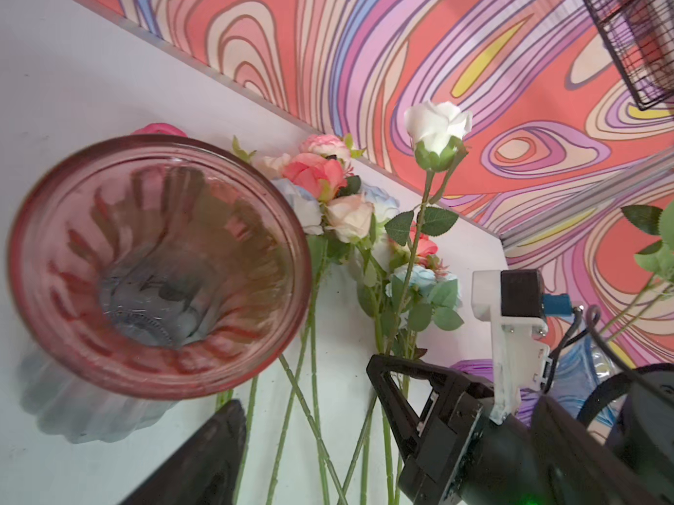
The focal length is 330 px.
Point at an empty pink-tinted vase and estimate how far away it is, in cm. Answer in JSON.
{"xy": [67, 229], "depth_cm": 11.1}
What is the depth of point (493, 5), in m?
0.446
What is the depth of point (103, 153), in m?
0.118
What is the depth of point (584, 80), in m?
0.548
